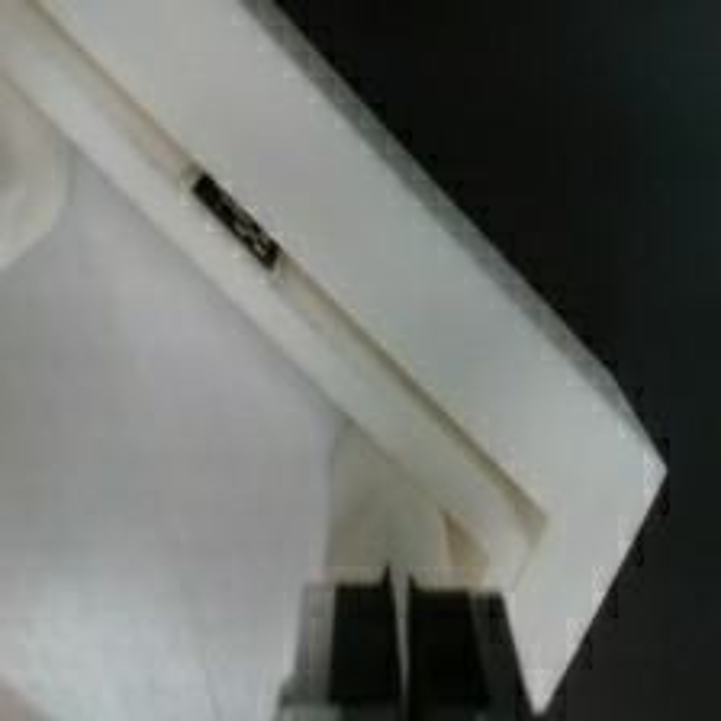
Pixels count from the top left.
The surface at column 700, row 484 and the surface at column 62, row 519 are 0.191 meters apart.
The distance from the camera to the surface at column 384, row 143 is 0.116 meters.
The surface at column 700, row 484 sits 0.153 meters from the camera.
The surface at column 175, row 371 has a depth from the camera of 0.142 meters.
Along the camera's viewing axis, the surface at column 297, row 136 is 0.104 meters out.
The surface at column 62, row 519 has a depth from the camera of 0.153 meters.
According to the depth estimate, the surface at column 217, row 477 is 0.150 meters from the camera.
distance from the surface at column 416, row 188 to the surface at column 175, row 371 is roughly 0.075 meters
